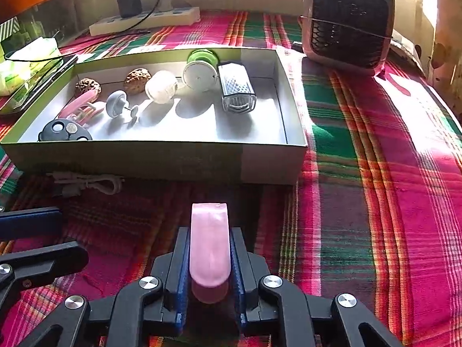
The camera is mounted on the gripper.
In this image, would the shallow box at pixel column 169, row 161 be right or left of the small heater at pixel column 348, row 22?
Left
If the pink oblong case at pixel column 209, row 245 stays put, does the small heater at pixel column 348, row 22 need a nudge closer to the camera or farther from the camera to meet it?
Closer
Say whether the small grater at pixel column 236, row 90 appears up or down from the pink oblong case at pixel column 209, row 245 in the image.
Up
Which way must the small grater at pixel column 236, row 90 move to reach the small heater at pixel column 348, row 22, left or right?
Right
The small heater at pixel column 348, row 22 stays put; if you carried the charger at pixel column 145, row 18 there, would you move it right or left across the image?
Right
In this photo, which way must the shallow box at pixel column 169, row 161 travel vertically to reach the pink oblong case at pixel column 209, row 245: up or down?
Down
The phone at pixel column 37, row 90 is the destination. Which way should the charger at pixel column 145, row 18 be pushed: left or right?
Left
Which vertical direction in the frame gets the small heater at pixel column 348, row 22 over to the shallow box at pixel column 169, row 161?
Down
